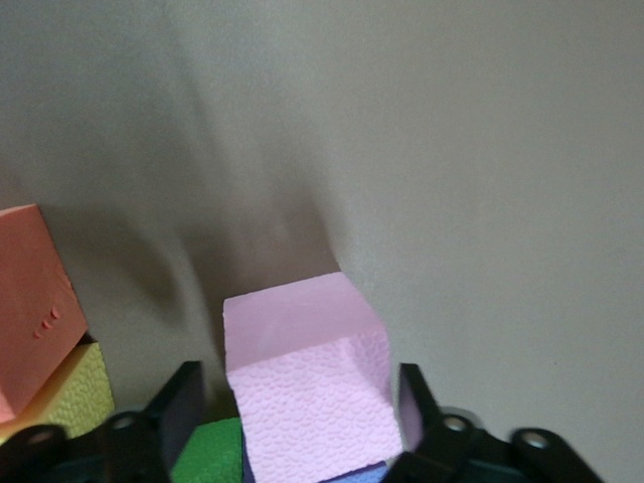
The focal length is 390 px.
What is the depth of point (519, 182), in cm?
20.4
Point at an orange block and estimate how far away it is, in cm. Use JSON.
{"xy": [43, 324], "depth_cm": 14.4}
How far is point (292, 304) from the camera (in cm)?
16.7
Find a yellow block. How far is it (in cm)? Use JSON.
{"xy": [74, 399], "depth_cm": 15.0}
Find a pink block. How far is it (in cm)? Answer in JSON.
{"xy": [307, 344], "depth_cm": 13.3}
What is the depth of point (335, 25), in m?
0.165
